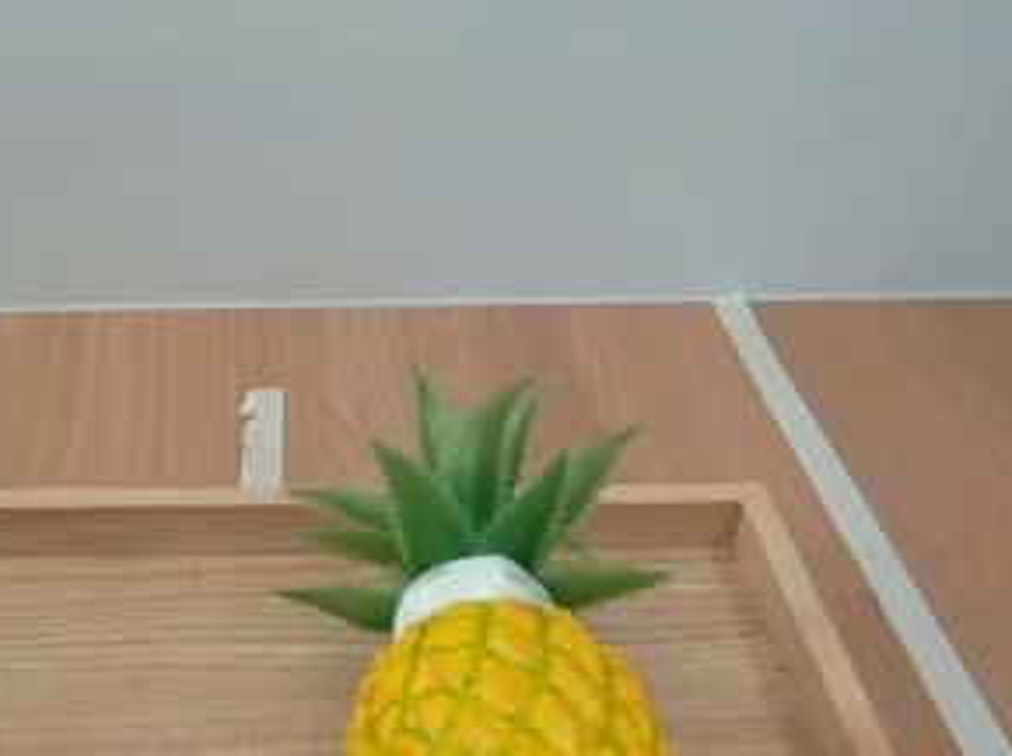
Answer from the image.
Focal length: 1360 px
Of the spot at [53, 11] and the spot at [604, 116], the spot at [604, 116] is lower.
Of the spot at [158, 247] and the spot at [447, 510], the spot at [447, 510] is higher.
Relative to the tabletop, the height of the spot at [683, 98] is 73 millimeters.
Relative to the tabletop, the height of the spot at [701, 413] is 0 millimeters.
